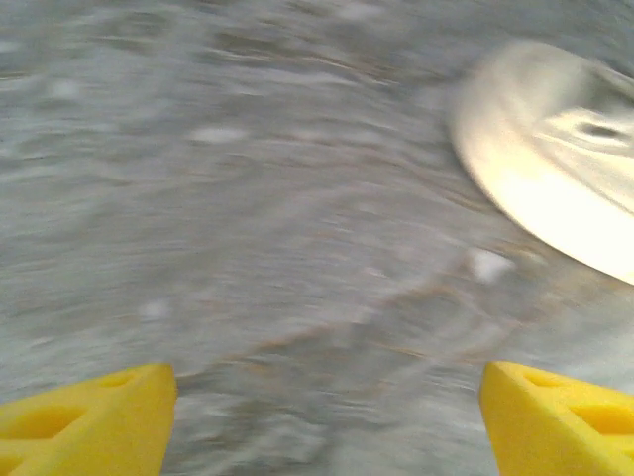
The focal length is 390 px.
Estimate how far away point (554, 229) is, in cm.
20.7
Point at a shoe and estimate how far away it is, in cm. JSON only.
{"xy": [542, 118], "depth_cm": 19.7}
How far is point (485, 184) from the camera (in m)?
0.227
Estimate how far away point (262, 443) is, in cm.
17.3
